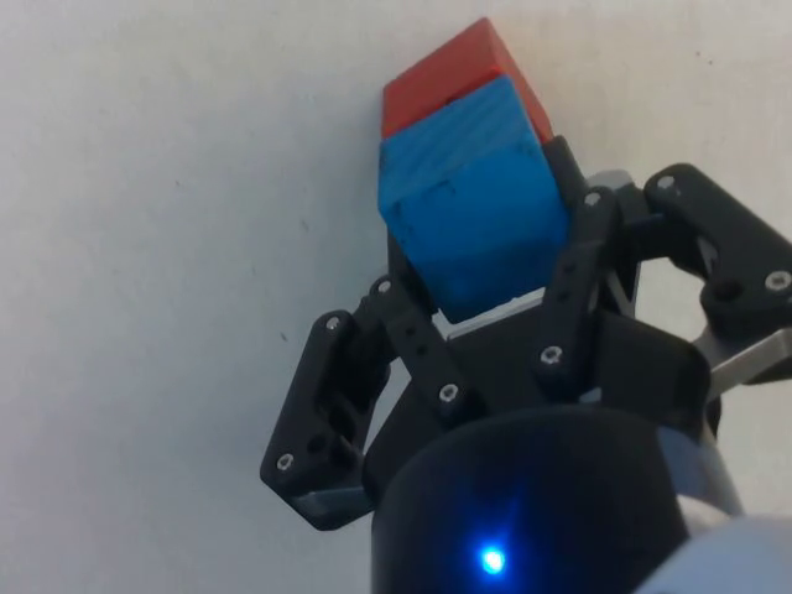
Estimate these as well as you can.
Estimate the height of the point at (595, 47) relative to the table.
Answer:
0 millimetres
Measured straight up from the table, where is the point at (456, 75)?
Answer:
35 millimetres
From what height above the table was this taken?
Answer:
300 millimetres
